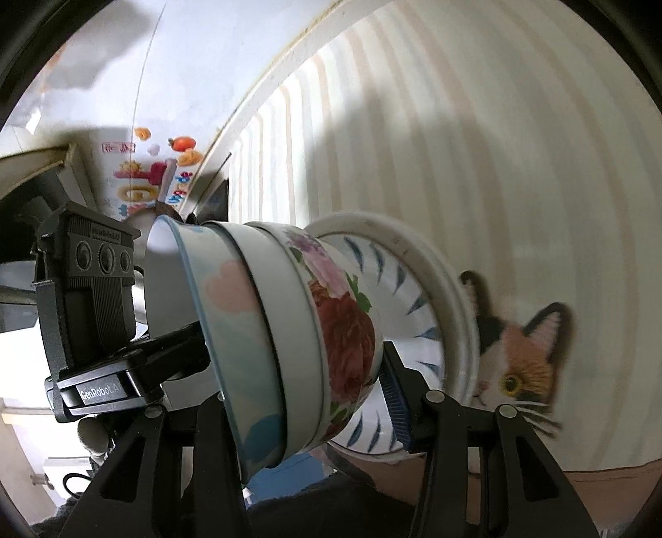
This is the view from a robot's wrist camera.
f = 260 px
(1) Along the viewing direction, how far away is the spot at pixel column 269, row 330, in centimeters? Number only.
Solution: 7.0
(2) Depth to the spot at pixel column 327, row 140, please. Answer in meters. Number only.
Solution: 0.247
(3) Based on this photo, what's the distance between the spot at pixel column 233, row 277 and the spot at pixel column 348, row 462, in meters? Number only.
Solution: 0.279
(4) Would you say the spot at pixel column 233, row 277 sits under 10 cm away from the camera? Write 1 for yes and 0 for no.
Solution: 1
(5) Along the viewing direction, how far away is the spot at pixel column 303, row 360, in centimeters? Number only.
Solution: 7.4
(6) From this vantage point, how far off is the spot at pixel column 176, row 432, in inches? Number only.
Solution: 2.4
